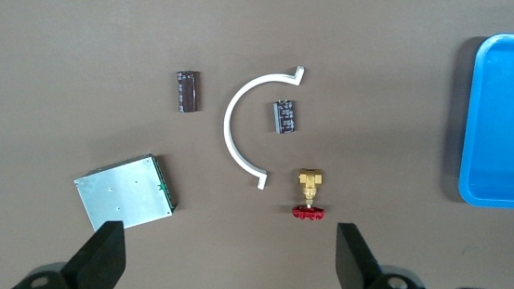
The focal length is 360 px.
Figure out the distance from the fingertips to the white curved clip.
Roughly 0.390 meters.

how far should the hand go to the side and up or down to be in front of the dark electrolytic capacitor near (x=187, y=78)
Needs 0.089 meters to the left and 0.070 meters up to point at the dark electrolytic capacitor near (x=187, y=78).

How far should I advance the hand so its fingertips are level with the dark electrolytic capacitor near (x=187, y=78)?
0.384 meters more.

